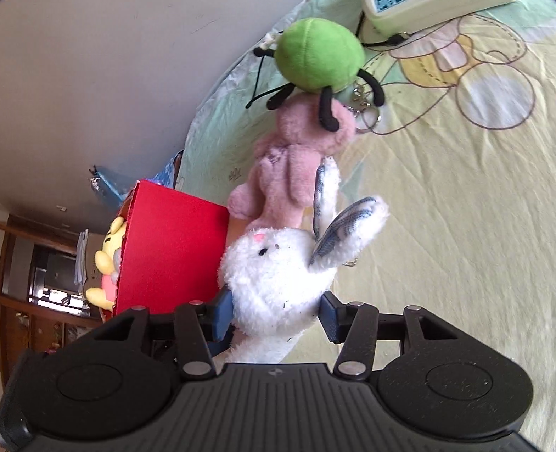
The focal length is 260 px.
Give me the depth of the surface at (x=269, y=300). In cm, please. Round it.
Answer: Its depth is about 11 cm.
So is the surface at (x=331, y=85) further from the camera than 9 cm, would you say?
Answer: yes
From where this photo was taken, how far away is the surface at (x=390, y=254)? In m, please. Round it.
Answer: Somewhere near 0.17 m.
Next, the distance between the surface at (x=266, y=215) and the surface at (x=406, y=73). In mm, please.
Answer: roughly 180 mm
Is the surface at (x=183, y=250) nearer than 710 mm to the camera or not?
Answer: yes
